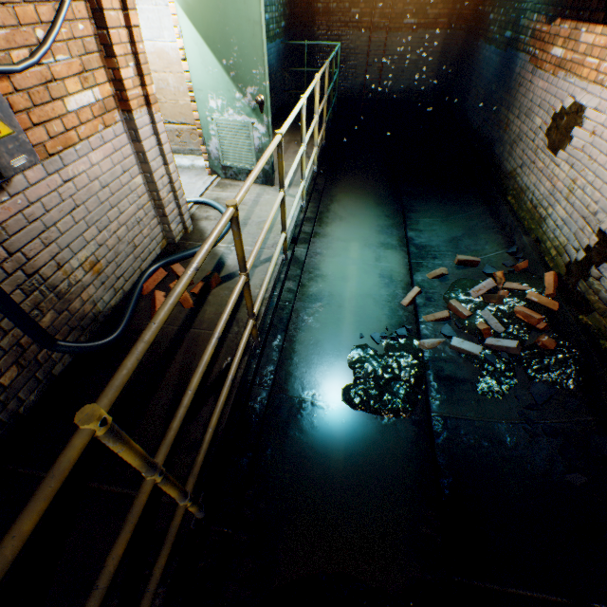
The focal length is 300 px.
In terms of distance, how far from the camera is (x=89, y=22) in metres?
2.17

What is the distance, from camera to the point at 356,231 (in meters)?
5.55

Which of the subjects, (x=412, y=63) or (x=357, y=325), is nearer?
(x=357, y=325)

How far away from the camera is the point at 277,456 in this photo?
2881 millimetres

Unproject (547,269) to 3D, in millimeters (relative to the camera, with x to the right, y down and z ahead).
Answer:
(2978, -411, 3701)

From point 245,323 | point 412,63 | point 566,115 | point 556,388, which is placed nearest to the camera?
point 245,323

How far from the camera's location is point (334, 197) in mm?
6465

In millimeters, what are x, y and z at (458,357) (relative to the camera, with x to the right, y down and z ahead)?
(1784, 617, 3492)

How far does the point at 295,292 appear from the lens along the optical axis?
4266 mm

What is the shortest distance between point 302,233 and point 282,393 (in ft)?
9.63

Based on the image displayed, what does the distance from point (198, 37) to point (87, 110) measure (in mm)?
2166

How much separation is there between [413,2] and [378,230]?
273 inches

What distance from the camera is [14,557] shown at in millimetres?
670

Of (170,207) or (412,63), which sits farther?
(412,63)

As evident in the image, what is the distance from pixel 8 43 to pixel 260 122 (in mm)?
2719

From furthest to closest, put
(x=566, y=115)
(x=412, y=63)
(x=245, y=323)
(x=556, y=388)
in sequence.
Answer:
1. (x=412, y=63)
2. (x=566, y=115)
3. (x=556, y=388)
4. (x=245, y=323)

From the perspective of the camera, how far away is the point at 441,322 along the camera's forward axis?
12.7 feet

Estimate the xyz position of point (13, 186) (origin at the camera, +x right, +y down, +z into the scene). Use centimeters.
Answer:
(-178, -72, 186)

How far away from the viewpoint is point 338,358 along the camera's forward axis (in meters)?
3.65

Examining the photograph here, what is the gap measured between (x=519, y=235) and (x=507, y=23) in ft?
15.0

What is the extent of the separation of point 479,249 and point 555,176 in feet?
4.03

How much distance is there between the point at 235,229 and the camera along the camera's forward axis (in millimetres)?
1812

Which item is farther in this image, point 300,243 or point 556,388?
point 300,243
